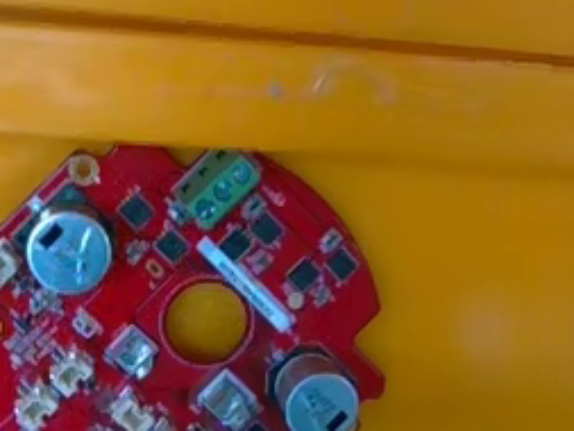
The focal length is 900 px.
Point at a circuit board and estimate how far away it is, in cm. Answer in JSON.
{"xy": [80, 377], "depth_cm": 19.1}
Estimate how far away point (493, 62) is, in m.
0.125
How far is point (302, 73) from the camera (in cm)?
12.3
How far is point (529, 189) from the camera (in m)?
0.202
